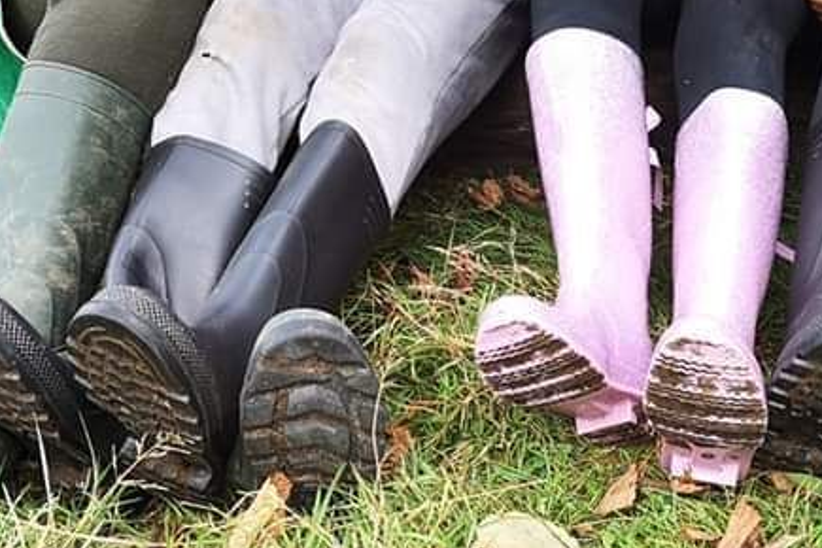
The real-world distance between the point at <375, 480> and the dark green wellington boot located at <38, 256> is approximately 28 centimeters.
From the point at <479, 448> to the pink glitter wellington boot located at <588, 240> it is 17 centimeters.
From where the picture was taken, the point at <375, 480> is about 125 centimeters away.
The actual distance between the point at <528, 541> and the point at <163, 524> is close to 25 centimeters.
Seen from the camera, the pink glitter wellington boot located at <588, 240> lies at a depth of 125 centimeters.
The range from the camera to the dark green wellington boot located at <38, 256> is 126 centimeters.
